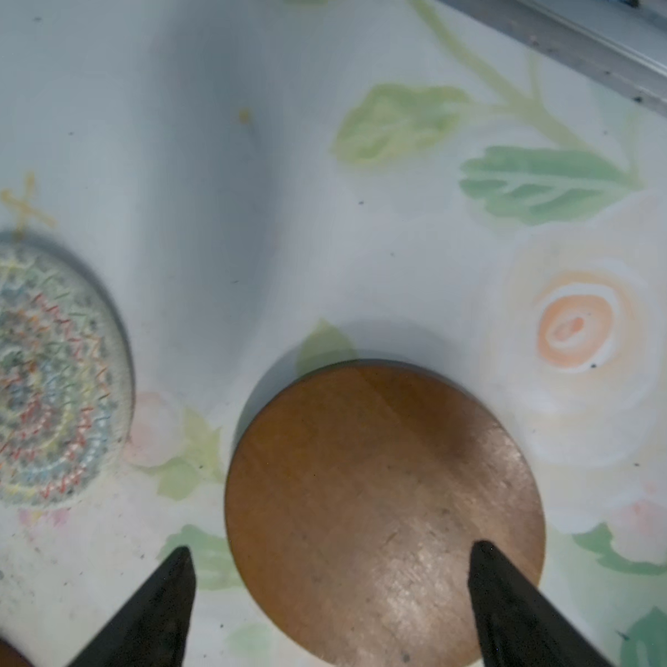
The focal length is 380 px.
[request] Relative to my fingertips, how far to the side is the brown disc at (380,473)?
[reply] right by 1.8cm
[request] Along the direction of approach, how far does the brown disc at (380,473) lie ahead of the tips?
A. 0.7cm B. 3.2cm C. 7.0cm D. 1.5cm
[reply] B
